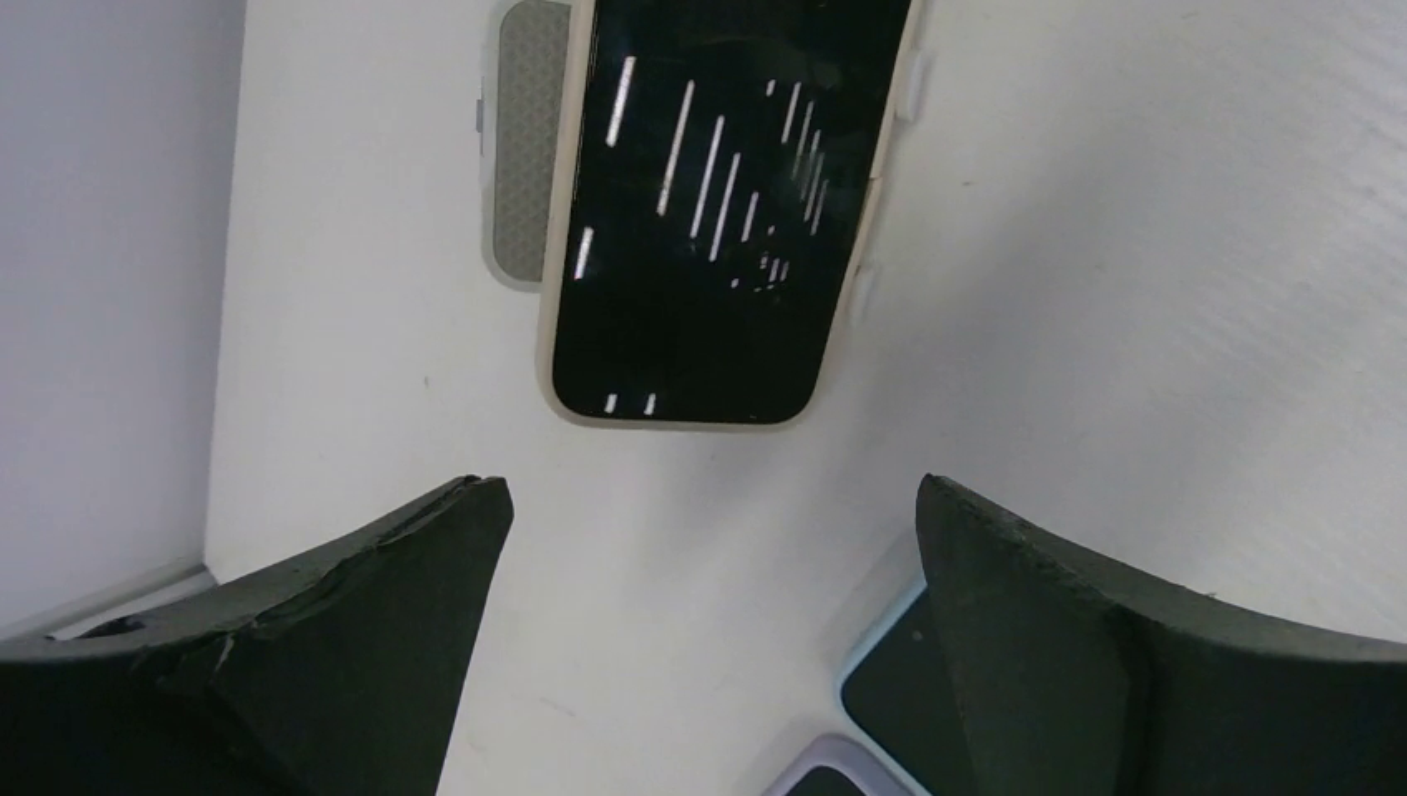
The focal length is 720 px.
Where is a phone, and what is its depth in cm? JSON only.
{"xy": [730, 95], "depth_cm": 15.6}
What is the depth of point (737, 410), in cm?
18.7
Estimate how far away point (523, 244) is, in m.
0.168
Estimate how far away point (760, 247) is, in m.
0.172
